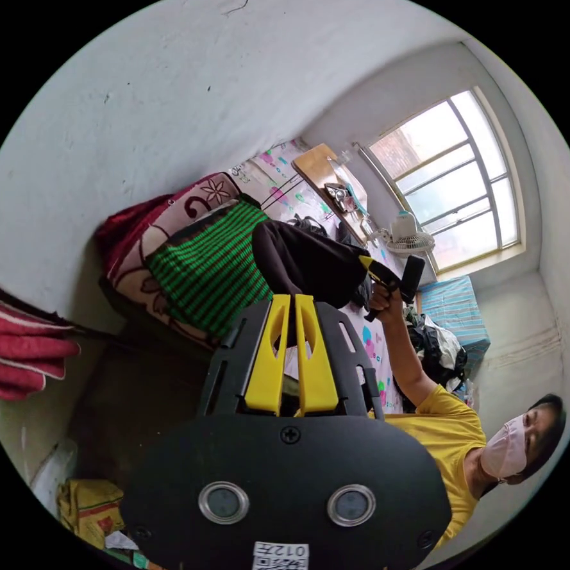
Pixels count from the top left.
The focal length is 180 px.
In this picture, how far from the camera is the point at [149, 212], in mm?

455 mm

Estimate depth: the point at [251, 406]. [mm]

58 mm

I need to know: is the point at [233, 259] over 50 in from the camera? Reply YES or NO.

NO

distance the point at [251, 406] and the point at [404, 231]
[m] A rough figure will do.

1.08 m

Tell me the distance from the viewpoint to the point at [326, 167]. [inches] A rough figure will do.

36 in

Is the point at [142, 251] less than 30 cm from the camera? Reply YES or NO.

NO

